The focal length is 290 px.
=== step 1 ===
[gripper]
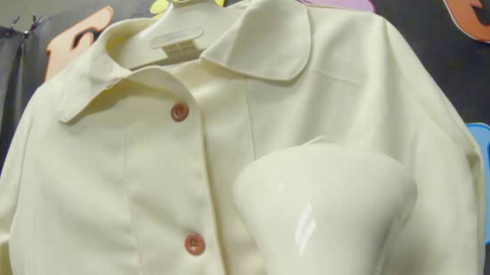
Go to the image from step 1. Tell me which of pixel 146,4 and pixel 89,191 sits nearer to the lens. pixel 89,191
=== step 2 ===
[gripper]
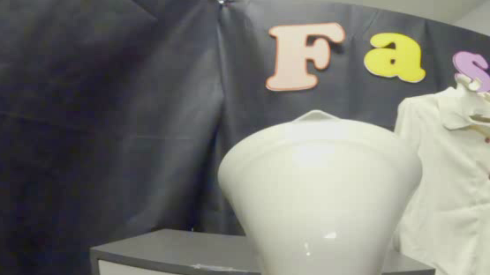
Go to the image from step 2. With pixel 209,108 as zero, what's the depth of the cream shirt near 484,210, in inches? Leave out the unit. -16.3
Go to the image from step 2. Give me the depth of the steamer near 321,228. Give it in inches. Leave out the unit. 4.0
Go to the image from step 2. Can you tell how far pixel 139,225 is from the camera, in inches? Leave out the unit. 25.7
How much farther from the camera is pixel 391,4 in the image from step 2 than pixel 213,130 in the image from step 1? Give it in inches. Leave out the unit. 66.4
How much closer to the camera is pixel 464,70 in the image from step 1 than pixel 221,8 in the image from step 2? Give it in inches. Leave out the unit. 20.8
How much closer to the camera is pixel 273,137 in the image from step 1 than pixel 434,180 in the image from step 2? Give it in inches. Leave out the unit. 11.1
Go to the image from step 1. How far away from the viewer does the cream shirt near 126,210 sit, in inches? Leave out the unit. 7.1
